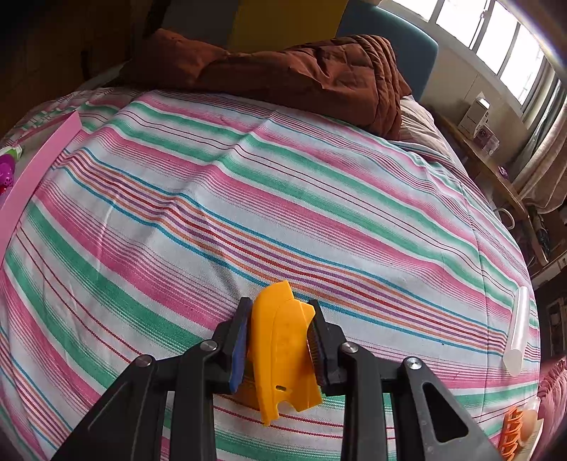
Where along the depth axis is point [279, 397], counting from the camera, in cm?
~8.0 cm
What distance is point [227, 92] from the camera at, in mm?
~241 mm
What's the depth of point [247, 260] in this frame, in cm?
~13.2 cm
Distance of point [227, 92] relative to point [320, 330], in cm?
~30.7 cm
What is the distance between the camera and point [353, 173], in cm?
~20.2 cm
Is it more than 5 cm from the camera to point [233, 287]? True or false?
true
